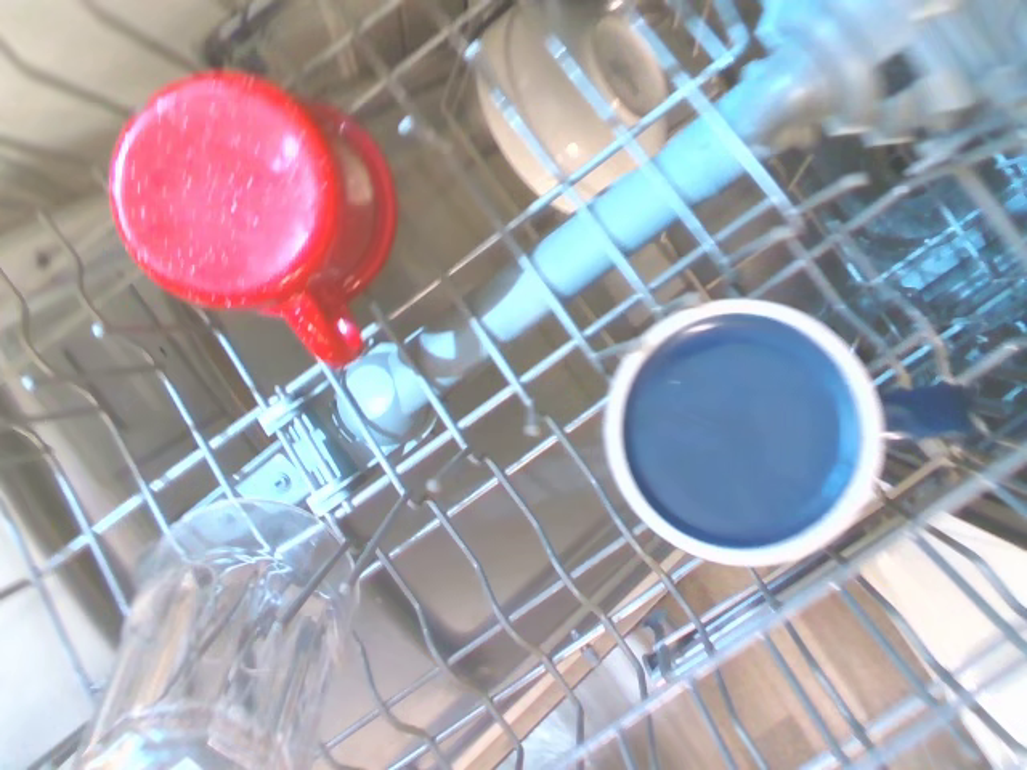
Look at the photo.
For the red mug, the width is 7 cm.
At its longest, the red mug measures roughly 11 cm.
From the look of it, the red mug is 32 cm from the camera.
